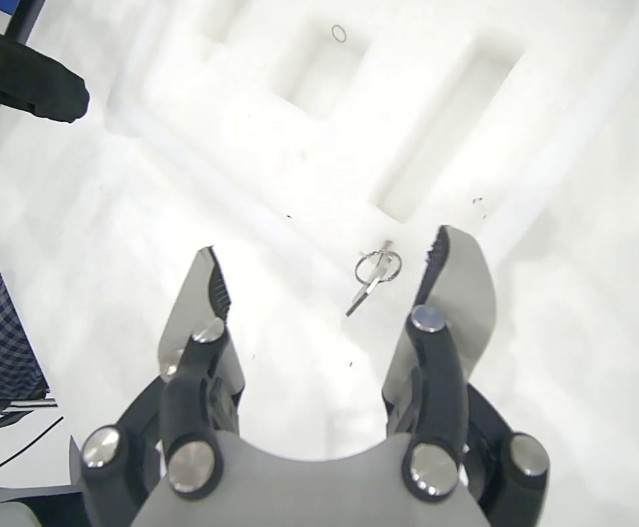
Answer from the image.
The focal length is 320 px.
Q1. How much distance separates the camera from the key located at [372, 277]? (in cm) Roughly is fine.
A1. Around 17 cm.

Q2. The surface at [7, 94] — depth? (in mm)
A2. 194 mm, roughly.

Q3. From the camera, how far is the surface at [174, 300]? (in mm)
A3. Somewhere near 279 mm.

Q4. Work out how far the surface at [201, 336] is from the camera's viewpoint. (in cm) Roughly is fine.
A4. 9 cm, roughly.

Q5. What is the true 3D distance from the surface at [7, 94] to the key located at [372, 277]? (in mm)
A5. That's roughly 267 mm.

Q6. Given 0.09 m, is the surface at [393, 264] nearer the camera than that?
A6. no

